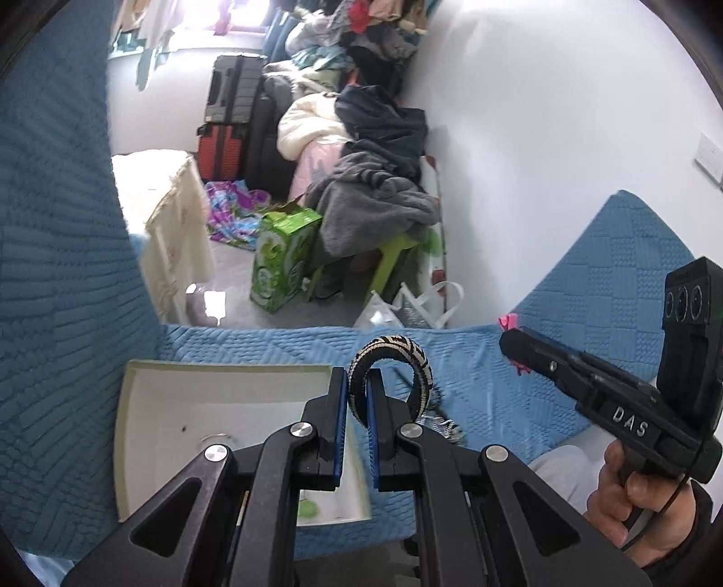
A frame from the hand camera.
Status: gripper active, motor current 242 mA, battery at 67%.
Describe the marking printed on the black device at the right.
It has the letters "DAS" printed on it in a light colour.
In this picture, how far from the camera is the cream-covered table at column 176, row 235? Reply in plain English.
Approximately 53.5 cm.
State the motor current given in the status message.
242 mA
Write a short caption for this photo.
A black gripper holds up a patterned ring in a cluttered room with clothes and luggage in the background.
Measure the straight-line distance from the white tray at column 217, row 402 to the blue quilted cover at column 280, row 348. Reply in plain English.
About 13.8 cm apart.
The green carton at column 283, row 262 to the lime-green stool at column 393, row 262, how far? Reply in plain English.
I get 33.8 cm.
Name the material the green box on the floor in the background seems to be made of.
Cardboard
